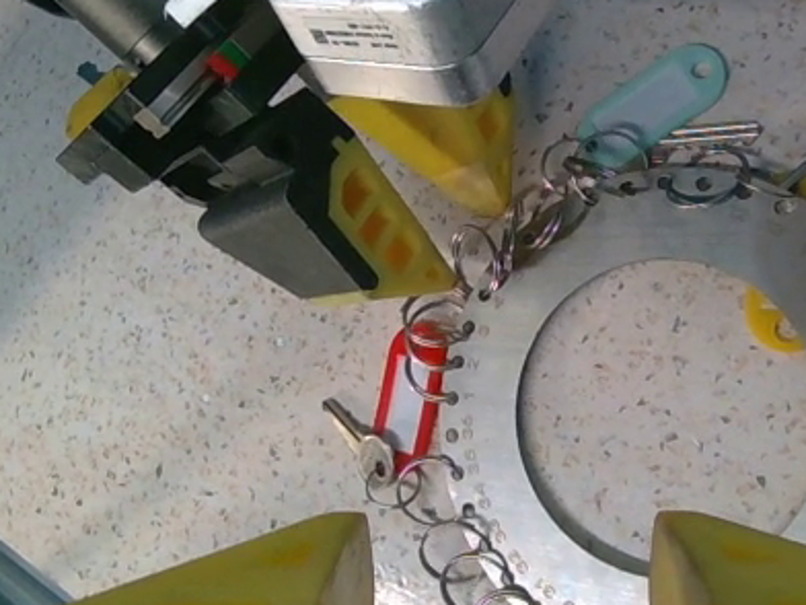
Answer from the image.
### Suppose a light puff of air blows the red-tagged key at x=406, y=418 slightly toward the camera's left. Do the red-tagged key at x=406, y=418 and the teal-tagged key at x=685, y=81 end up closer together or further apart?
further apart

### If a robot wrongly reported which side of the red-tagged key at x=406, y=418 the teal-tagged key at x=685, y=81 is on, what did it report, left or right?
left

